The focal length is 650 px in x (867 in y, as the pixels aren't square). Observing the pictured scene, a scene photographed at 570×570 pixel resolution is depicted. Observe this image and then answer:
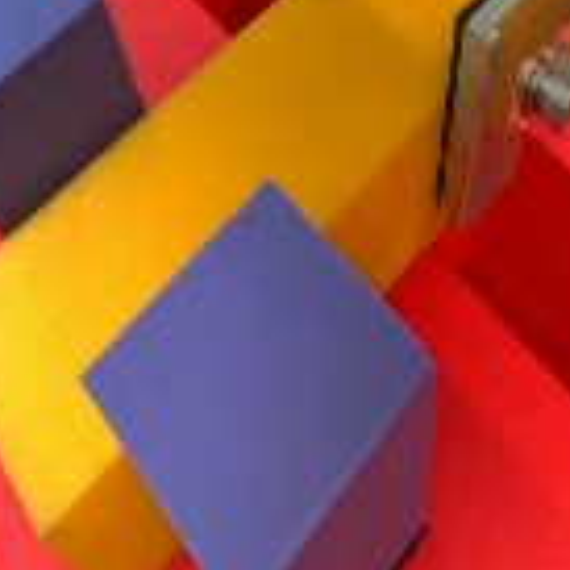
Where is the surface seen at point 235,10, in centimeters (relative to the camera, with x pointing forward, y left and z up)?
(21.4, 1.6, 6.8)

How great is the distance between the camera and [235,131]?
11.8cm

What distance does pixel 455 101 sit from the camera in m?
0.12

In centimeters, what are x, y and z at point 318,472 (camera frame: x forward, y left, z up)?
(7.0, -0.4, -1.5)

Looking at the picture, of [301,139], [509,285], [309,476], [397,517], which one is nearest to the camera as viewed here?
[309,476]

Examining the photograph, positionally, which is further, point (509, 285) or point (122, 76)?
point (509, 285)

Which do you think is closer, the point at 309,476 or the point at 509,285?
the point at 309,476

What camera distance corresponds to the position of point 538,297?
0.568ft

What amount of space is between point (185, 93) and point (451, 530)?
0.08 meters

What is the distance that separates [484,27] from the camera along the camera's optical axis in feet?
0.33

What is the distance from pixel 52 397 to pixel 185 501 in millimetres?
38

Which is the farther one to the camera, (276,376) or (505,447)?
(505,447)

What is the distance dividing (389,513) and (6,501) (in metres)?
0.08

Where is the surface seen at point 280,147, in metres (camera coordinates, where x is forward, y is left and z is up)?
(0.115, 0.001, 0.018)

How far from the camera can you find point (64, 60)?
0.11 m

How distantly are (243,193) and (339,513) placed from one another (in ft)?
0.17

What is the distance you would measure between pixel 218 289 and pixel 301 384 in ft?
0.05

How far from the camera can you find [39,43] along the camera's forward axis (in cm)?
10.4

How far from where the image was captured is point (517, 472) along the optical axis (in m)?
0.12

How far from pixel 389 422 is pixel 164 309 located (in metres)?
0.03

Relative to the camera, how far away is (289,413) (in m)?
0.07

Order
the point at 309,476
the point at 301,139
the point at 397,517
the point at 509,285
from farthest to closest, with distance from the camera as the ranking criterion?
the point at 509,285, the point at 301,139, the point at 397,517, the point at 309,476

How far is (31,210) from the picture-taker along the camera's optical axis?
0.12 metres
